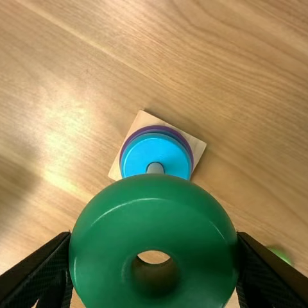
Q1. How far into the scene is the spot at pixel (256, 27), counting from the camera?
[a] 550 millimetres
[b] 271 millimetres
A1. b

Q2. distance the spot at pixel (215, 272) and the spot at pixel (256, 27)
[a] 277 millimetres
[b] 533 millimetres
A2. a

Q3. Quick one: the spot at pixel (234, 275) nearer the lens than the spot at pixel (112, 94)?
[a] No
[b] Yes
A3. b

